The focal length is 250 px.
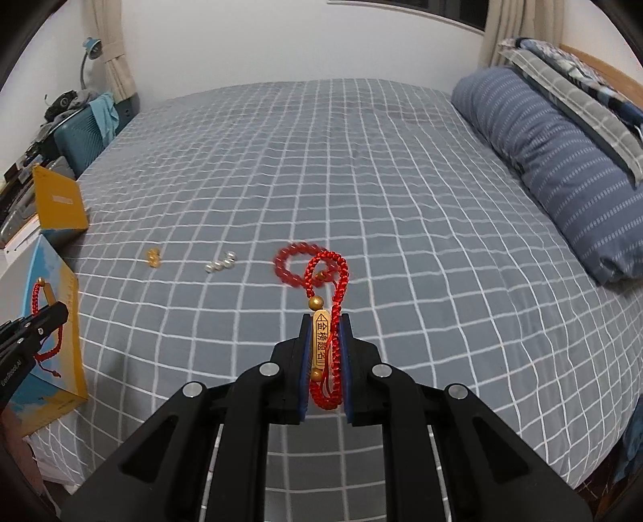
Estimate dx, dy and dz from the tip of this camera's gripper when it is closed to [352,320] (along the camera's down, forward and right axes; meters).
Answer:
(0.025, 0.126, 0.025)

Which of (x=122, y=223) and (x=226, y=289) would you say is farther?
(x=122, y=223)

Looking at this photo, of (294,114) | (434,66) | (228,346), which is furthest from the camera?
(434,66)

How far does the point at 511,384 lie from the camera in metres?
0.197

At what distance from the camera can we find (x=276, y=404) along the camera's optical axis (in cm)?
6.1

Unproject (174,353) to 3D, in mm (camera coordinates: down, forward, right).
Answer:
(100, 219, -168)

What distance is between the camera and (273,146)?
538 mm

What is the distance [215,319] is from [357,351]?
213mm

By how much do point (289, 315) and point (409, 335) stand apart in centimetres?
12.8

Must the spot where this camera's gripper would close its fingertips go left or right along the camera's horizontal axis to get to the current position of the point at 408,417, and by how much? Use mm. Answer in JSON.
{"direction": "right", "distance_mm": 19}

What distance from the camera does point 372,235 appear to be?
1.121ft

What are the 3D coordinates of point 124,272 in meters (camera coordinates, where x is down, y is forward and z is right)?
(0.016, 0.284, -0.310)

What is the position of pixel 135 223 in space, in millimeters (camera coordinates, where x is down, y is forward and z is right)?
(-72, 362, -366)

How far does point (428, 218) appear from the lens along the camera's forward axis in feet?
1.226

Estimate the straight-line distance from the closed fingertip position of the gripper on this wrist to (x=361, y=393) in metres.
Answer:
0.063

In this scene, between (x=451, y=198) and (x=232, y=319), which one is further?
(x=451, y=198)

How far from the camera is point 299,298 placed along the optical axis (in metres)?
0.271

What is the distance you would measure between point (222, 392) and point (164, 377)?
0.212m

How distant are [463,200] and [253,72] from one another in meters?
0.987

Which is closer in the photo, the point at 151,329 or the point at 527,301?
the point at 151,329

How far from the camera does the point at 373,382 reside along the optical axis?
0.226ft

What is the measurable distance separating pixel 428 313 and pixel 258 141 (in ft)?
1.825

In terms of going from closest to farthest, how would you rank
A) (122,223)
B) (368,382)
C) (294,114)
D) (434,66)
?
(368,382), (122,223), (294,114), (434,66)

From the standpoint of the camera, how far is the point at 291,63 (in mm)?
784

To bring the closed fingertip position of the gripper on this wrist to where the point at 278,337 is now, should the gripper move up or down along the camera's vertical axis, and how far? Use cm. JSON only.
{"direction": "down", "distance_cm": 4.0}

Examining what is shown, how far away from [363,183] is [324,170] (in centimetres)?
8.7

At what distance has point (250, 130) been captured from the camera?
2.014 ft
